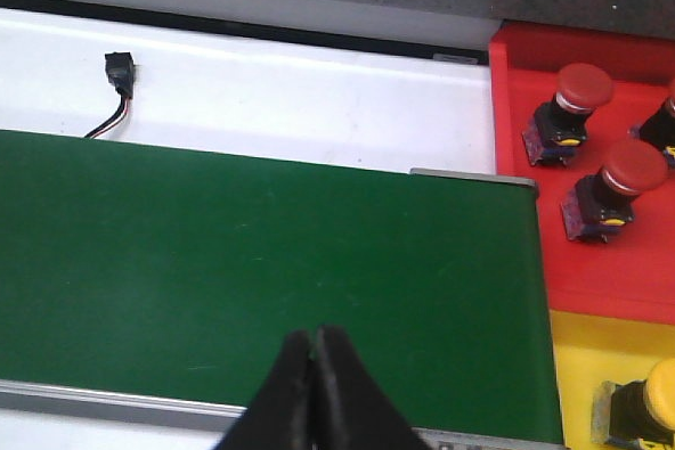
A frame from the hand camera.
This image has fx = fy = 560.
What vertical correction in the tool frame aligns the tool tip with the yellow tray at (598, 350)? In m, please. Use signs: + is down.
0.131
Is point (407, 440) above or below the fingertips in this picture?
Below.
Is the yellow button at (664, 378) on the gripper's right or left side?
right
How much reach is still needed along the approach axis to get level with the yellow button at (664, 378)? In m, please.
0.137
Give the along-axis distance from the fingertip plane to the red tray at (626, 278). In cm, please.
25.0
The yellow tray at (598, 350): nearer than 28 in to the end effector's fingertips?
Yes.
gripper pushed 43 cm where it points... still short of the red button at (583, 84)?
No.
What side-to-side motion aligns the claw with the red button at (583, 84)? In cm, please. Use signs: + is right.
17.3
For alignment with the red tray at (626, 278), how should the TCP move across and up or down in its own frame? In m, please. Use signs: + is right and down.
0.208, 0.101
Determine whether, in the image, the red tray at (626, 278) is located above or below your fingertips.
Above.
